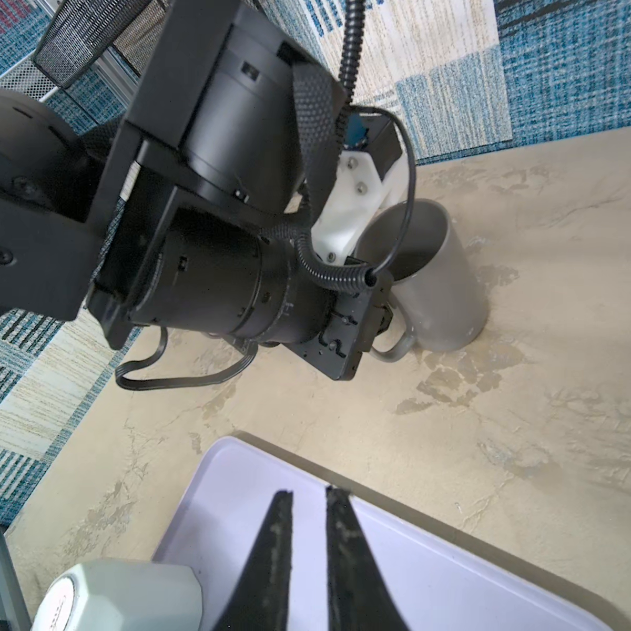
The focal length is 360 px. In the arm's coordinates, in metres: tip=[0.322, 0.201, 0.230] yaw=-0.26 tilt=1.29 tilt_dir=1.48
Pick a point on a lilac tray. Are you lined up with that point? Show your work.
Lilac tray: pixel (439, 573)
Going straight down, the gripper lands at: (475, 609)
Offset right in the picture: about -0.018 m
Offset up in the picture: about 0.019 m
Picture right, in the arm's axes = (cos(yaw), sin(yaw)) = (cos(-0.26), sin(-0.26)) = (0.966, -0.257)
Picture up, in the arm's axes = (-sin(yaw), cos(yaw)) = (0.257, 0.966)
Move = offset right * picture right + offset up * picture up = -0.018 * (0.966, -0.257) + 0.019 * (0.257, 0.966) = (-0.013, 0.023) m
New position = tip + move = (0.322, 0.201) + (-0.013, 0.023) = (0.309, 0.224) m
Length of the move = sqrt((-0.013)^2 + 0.023^2) = 0.026 m
Lined up (within 0.02 m)? 0.026 >= 0.02, so no
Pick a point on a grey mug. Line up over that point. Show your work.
Grey mug: pixel (444, 284)
Going straight down, the gripper lands at: (475, 609)
Offset right in the picture: about 0.051 m (as if seen from straight overhead; perspective puts the point's pixel left of the landing spot)
Offset up in the picture: about 0.169 m
Picture right, in the arm's axes = (cos(yaw), sin(yaw)) = (cos(-0.26), sin(-0.26)) = (0.966, -0.257)
Picture up, in the arm's axes = (-sin(yaw), cos(yaw)) = (0.257, 0.966)
Move = offset right * picture right + offset up * picture up = 0.051 * (0.966, -0.257) + 0.169 * (0.257, 0.966) = (0.093, 0.150) m
New position = tip + move = (0.322, 0.201) + (0.093, 0.150) = (0.415, 0.351) m
Length of the move = sqrt(0.093^2 + 0.150^2) = 0.176 m
Already lined up (within 0.02 m)? 0.176 >= 0.02, so no
